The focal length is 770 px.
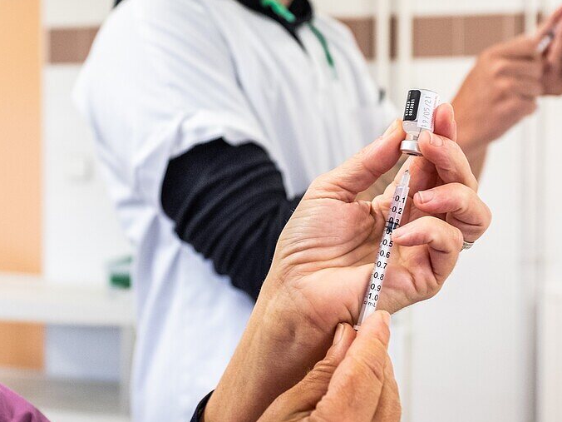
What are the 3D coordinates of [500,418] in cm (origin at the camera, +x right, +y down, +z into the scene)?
(66, 62, 241)

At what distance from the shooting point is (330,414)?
17.7 inches

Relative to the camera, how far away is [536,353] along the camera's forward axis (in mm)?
2383

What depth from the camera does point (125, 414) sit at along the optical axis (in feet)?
6.99

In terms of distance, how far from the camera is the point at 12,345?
2724 mm

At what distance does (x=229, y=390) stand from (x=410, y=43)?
1.94m

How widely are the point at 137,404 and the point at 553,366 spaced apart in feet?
5.20

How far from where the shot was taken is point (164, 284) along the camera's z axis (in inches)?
39.4

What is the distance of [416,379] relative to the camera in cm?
242

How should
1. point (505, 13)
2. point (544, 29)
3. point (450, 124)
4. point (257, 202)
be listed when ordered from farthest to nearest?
point (505, 13), point (544, 29), point (257, 202), point (450, 124)

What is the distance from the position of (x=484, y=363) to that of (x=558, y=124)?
747 millimetres

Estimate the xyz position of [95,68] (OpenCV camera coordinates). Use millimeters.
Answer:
(-247, -189, 1002)

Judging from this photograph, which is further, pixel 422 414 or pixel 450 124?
pixel 422 414

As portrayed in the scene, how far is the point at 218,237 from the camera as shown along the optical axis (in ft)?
2.75

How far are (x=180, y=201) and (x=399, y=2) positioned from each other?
5.48 feet

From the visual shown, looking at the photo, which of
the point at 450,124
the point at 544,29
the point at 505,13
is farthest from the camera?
the point at 505,13

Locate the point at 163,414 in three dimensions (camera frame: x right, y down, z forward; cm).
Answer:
(-15, 27, 100)

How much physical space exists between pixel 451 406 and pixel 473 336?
0.74 feet

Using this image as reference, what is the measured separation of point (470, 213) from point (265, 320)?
168 mm

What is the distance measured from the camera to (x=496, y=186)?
2.37m

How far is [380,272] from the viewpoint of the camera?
54 cm
